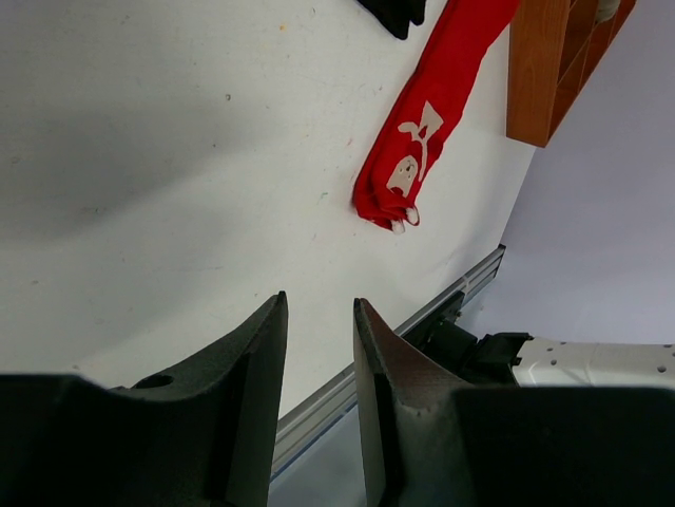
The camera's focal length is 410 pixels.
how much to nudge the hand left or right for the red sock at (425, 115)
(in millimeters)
71 mm right
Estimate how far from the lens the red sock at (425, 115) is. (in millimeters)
313 mm
